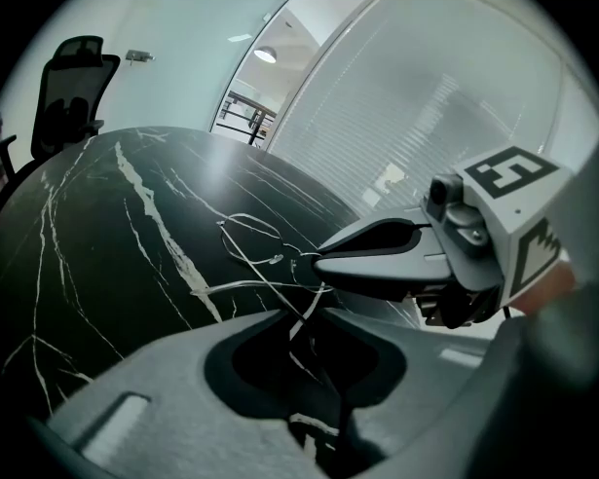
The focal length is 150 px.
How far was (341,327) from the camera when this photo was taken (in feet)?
0.236

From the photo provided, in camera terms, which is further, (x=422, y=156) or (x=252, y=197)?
(x=422, y=156)

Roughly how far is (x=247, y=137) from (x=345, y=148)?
1844 millimetres

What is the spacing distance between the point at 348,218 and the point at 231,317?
1.391 ft

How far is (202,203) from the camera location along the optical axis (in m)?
0.164

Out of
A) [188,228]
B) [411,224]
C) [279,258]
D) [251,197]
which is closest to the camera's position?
[411,224]

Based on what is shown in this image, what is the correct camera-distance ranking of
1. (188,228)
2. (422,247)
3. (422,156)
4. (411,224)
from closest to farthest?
(422,247), (411,224), (188,228), (422,156)

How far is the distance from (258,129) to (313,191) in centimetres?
194.3

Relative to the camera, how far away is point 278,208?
10.08 inches

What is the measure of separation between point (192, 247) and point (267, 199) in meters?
0.166

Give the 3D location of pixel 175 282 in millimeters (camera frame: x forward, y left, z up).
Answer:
(92, 95, -33)

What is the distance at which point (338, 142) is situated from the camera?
1.868ft

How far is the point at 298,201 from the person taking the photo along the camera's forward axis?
33.0 cm

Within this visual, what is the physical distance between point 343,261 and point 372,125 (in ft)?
2.173

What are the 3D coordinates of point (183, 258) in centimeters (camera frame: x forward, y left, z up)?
(10.8, 10.0, -1.6)

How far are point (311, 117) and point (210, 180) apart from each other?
0.672m

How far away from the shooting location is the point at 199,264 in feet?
0.373

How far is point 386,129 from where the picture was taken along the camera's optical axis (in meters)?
0.452

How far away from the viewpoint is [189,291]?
0.308 ft

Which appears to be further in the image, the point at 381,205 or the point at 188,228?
the point at 381,205

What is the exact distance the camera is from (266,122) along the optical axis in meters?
1.691

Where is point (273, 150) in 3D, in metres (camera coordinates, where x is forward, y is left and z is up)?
(0.762, 0.152, 0.511)

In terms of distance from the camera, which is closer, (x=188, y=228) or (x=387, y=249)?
(x=387, y=249)
